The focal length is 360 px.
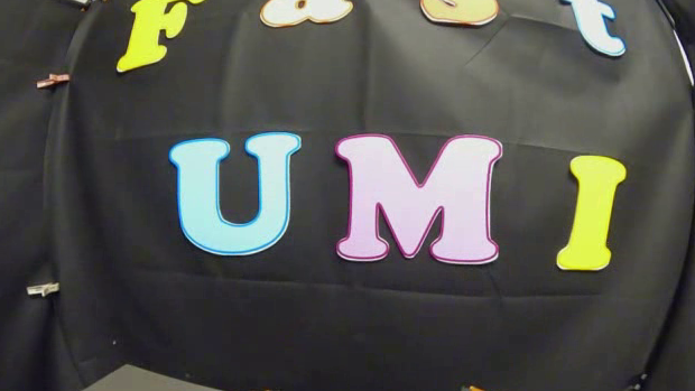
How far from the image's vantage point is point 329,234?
1.797 feet

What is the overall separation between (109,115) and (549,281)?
89.9cm

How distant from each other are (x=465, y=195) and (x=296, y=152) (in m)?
0.27

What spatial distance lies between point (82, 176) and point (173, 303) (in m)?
0.39

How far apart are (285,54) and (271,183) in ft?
0.82

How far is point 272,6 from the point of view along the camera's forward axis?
554 millimetres

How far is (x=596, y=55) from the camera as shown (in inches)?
18.79

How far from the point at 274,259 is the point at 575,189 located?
500 millimetres

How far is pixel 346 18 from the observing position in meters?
0.54

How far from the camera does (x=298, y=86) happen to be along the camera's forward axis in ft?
1.81

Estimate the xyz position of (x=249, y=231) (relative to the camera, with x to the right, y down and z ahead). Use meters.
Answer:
(-0.158, 0.063, 0.564)

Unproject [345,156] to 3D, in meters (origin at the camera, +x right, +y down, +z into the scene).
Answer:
(-0.003, -0.068, 0.539)

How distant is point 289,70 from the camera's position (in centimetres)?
55.6

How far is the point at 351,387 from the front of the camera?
0.54 metres

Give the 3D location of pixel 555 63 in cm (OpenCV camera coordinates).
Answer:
(33.7, -27.0, 49.4)

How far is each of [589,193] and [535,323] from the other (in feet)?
0.85

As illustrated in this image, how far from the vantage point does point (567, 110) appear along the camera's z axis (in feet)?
1.61

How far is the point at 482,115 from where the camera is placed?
51.0 cm
